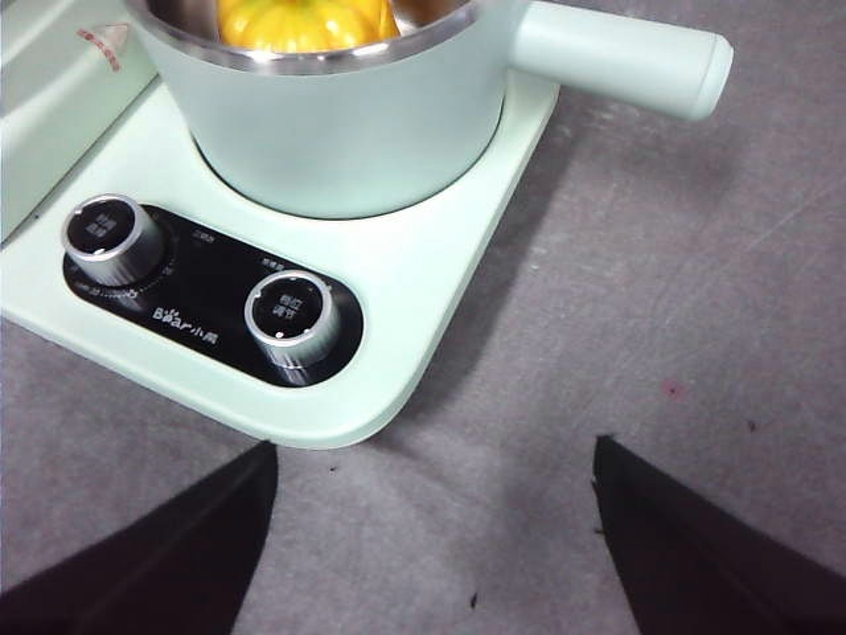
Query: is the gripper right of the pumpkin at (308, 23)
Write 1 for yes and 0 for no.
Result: 1
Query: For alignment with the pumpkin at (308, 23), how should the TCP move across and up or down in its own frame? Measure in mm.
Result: The alignment correction needed for the pumpkin at (308, 23) in the gripper's frame is 53 millimeters to the left and 96 millimeters up.
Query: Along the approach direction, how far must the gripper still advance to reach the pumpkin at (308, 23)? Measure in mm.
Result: Along the tool axis, the pumpkin at (308, 23) sits beyond the tool tip by 174 millimeters.
